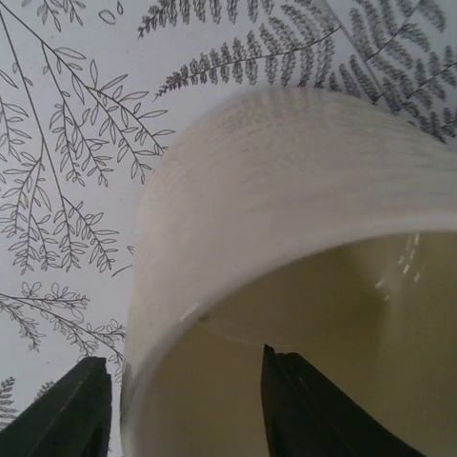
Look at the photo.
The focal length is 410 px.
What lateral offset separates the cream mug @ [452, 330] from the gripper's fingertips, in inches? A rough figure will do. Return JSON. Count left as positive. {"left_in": -3}
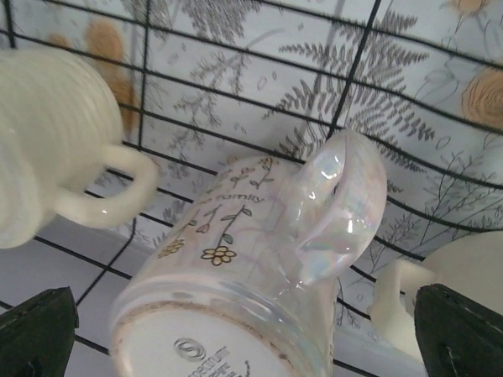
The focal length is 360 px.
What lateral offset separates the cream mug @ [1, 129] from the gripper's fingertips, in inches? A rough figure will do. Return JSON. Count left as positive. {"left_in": 4}
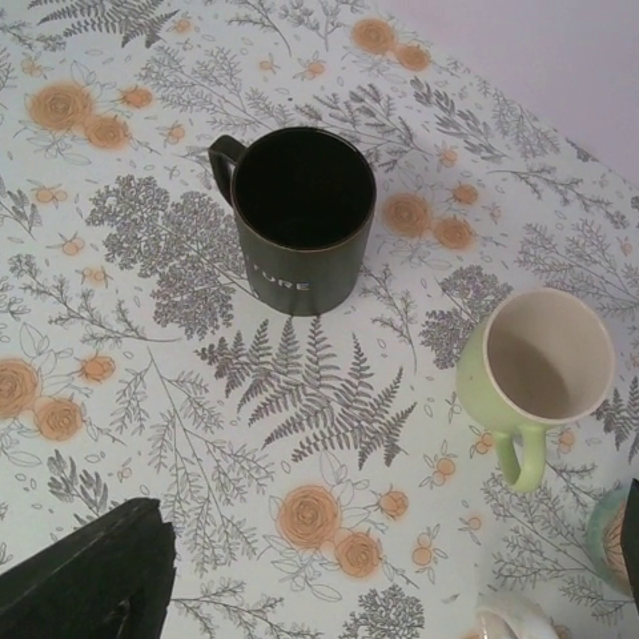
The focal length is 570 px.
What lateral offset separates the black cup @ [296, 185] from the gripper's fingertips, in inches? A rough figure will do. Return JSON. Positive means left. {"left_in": 3}
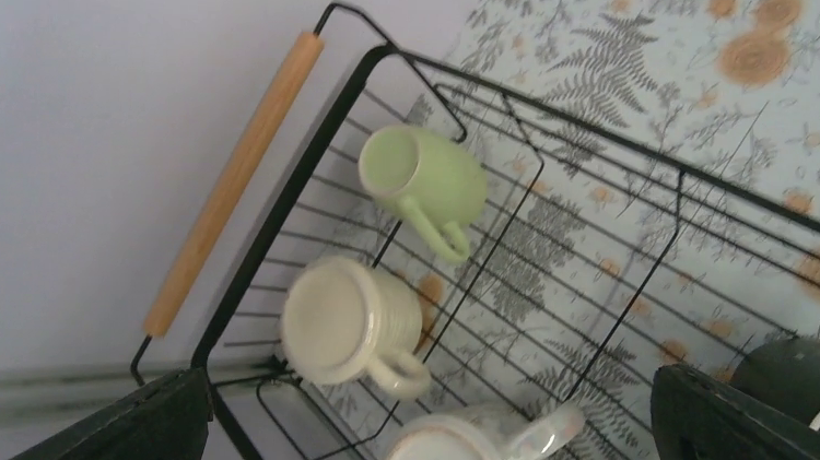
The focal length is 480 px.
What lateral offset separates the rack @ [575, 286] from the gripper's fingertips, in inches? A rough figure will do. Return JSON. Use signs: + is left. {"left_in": -5}
